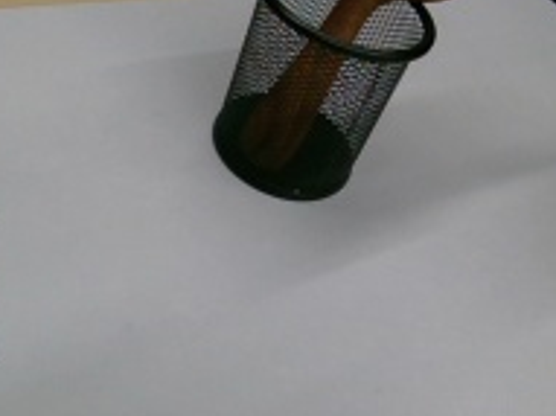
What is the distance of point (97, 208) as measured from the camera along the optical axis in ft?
0.979

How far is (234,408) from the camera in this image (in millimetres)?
251

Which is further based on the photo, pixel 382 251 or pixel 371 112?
pixel 382 251

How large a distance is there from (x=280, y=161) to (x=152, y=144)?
0.231 feet

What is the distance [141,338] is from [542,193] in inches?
11.37

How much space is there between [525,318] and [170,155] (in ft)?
0.683

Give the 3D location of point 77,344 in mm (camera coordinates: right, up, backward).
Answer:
(-81, -55, -248)

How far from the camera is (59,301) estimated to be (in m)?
0.259

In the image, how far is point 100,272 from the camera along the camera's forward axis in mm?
275

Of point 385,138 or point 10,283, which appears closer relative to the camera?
point 10,283

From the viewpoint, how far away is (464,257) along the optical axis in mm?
356

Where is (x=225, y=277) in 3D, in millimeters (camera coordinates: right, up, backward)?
(-25, -33, -294)

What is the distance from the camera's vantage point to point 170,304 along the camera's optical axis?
0.902 feet

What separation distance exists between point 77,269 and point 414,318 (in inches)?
6.44

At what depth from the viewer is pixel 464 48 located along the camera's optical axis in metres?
0.524

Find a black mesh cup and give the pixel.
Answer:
[321, 85]

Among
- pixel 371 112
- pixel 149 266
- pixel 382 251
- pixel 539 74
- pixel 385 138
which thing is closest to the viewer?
pixel 149 266

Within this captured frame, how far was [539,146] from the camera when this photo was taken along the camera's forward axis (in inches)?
18.07
